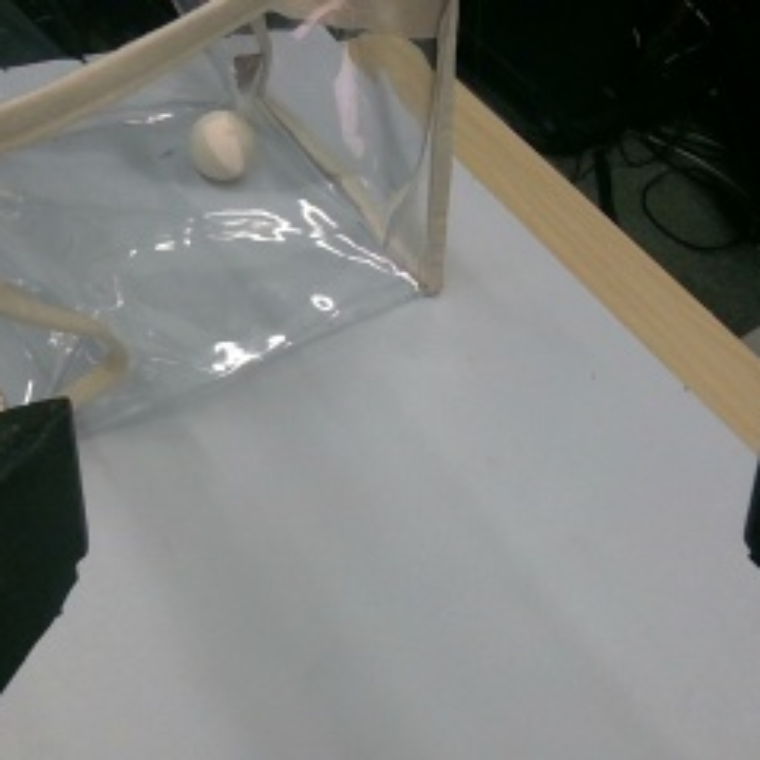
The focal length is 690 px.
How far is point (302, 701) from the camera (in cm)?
26.4
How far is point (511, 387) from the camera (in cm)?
37.5
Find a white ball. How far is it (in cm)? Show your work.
Location: (220, 134)
Endpoints: (221, 112), (221, 178)
Span in the image = 178 - 112 = 66 px
True span ≈ 4.2 cm
Distance from the camera = focal length * true span / span in the image = 690 * 4.2 / 66 = 43.9 cm
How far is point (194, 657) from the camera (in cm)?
26.5
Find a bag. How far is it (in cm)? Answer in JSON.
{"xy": [153, 182], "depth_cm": 41.0}
